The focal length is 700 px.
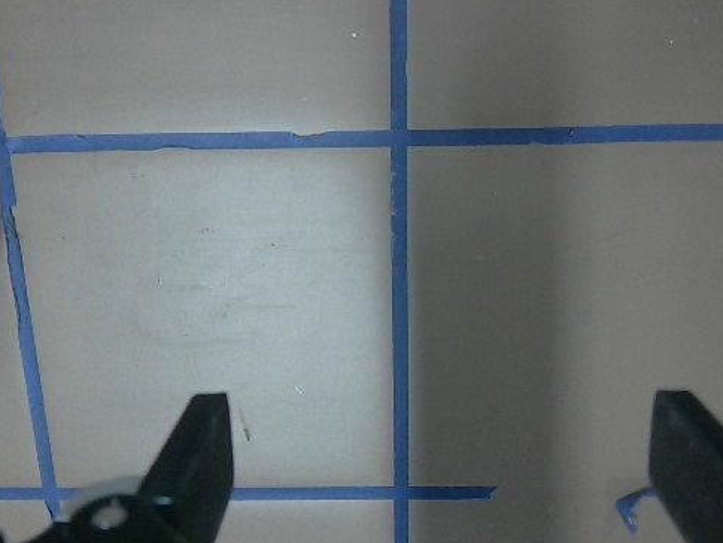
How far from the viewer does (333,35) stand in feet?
1.303

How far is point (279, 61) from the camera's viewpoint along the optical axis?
0.403 m

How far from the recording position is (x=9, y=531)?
1.672 feet

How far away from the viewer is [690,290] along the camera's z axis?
16.91 inches

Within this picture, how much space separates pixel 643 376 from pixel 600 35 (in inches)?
8.55

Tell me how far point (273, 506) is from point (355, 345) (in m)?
0.133

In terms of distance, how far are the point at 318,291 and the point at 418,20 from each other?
17.5 cm

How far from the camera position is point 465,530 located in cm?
48.9

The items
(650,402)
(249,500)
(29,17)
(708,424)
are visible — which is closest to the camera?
(708,424)

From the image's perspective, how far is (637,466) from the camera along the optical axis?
46.8cm

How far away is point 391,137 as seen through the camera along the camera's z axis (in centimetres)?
41.3

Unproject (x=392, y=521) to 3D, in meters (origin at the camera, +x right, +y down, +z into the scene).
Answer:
(0.022, 0.172, 0.490)

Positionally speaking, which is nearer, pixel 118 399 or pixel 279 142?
pixel 279 142

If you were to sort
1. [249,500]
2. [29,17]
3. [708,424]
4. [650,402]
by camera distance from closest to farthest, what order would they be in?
[708,424] < [29,17] < [650,402] < [249,500]

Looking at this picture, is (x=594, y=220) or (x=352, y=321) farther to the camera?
(x=352, y=321)

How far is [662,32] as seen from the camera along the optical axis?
38.6 cm

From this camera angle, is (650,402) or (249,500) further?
(249,500)

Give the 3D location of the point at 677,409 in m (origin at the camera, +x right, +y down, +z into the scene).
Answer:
(0.060, 0.026, 0.131)

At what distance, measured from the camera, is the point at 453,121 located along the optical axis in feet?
1.338

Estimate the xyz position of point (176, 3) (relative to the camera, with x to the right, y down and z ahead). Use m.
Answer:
(-0.106, -0.153, 0.397)

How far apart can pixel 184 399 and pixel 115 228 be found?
0.396ft

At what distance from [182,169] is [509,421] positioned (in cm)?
26.4

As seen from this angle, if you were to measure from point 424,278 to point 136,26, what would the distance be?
22.7cm
